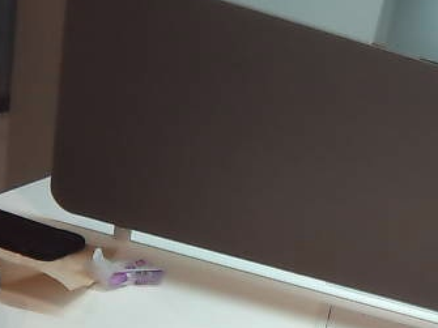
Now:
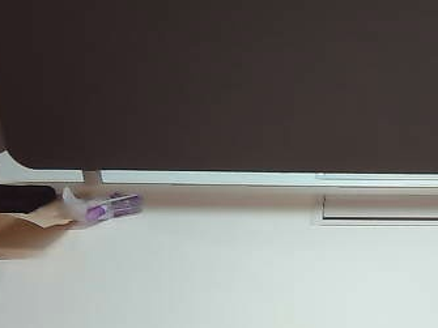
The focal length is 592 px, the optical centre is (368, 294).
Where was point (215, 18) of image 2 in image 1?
[276, 133]
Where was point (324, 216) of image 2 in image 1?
out of view
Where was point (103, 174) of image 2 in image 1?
[134, 234]
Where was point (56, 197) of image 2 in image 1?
[85, 249]
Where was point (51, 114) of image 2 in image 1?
[103, 171]
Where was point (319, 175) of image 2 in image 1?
[331, 284]
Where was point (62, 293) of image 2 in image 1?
out of view
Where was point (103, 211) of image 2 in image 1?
[127, 278]
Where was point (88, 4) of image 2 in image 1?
[167, 92]
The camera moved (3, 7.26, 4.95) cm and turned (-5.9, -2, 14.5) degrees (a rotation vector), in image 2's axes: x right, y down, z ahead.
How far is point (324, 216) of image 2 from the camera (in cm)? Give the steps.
Same point in image 1: out of view, so can't triangulate
Estimated depth ≈ 72.0 cm
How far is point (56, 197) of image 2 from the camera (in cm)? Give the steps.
Same point in image 1: (85, 249)
Lens distortion: small
Corrected for the turn = (85, 249) rotated by (5.9, 2, -14.5) degrees = (98, 258)
Parallax in y = 258 - 197 = 61 px
Pixels from centre = 258 - 294 = -36 px
Depth = (focal length × move down - pixels from centre × move ahead) / parallax = (592 × 7.26 - (-36) × 4.95) / 61 = (4297.92 - (-178.2)) / 61 = 4476.12 / 61 = 73.4 cm
